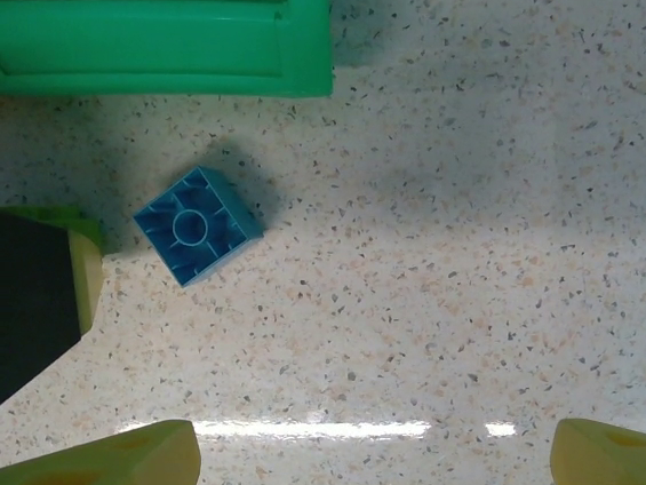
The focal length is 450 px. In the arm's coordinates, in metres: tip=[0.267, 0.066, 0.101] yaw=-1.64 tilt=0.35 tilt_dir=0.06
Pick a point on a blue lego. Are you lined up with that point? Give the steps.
Blue lego: pixel (197, 225)
Where the gripper would land: (384, 335)
Offset right in the picture ≈ -0.069 m
Offset up in the picture ≈ 0.045 m
Picture right, in the arm's axes = (cos(yaw), sin(yaw)) = (cos(-1.64), sin(-1.64)) = (-0.069, -0.998)
Picture up, in the arm's axes = (-sin(yaw), cos(yaw)) = (0.998, -0.069)
Move = offset right × picture right + offset up × picture up = -0.069 × (-0.069, -0.998) + 0.045 × (0.998, -0.069) = (0.050, 0.066) m
Goal = tip + move = (0.267, 0.066) + (0.050, 0.066) = (0.317, 0.132) m
Distance to move = √(0.050² + 0.066²) = 0.083 m
Lined up (within 0.02 m)? 0.083 ≥ 0.02, so no
